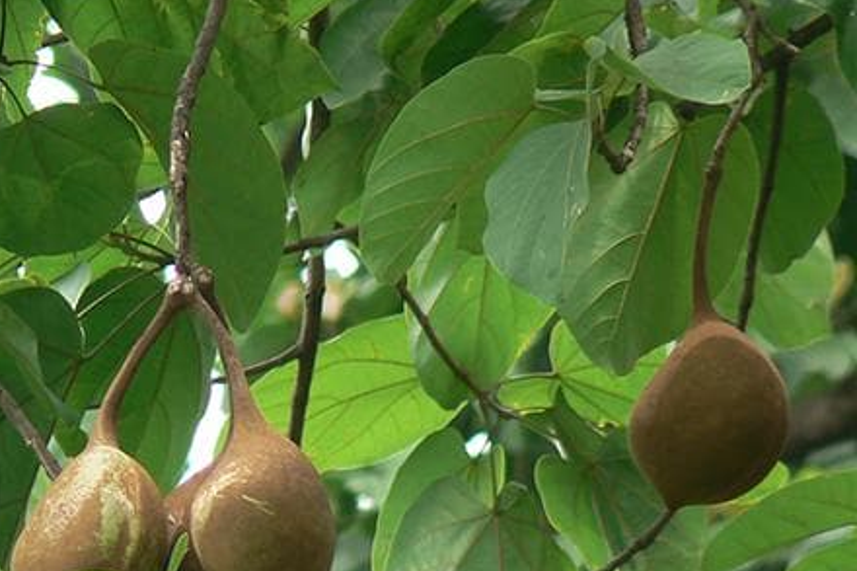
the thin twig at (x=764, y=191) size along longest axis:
0.10 meters
